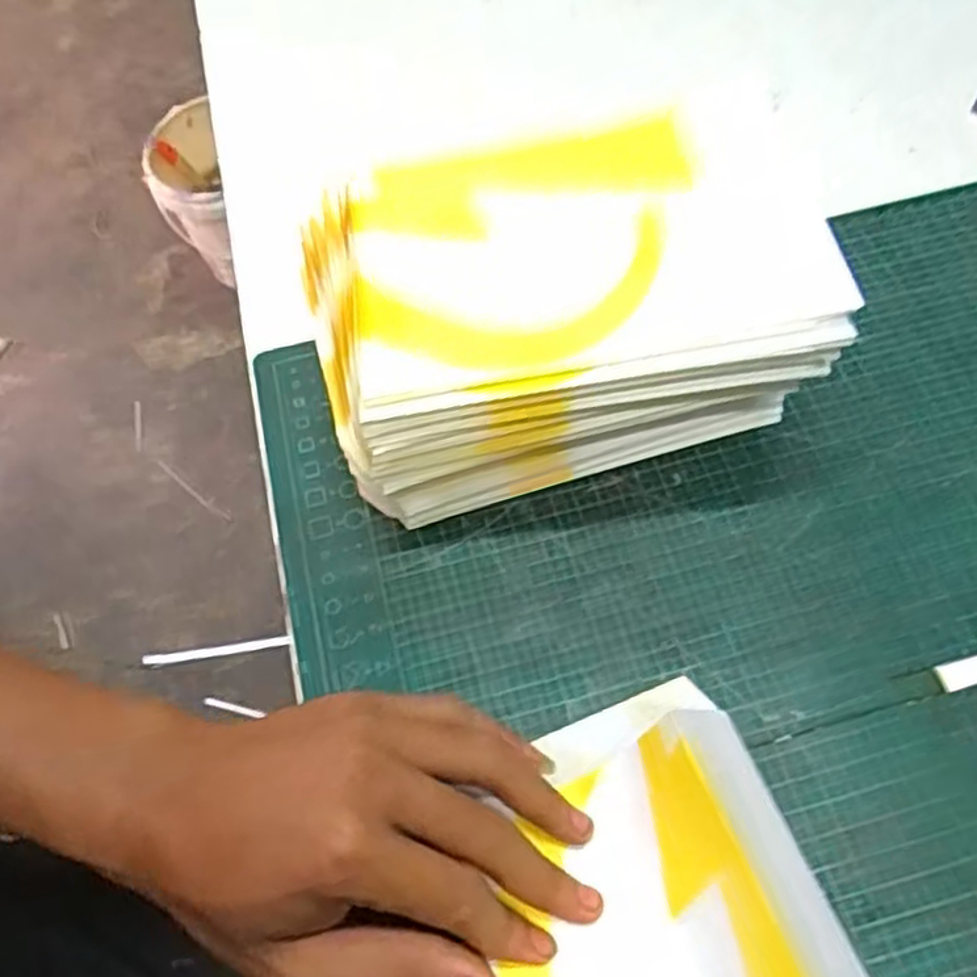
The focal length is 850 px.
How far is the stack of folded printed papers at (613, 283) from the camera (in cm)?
36.5
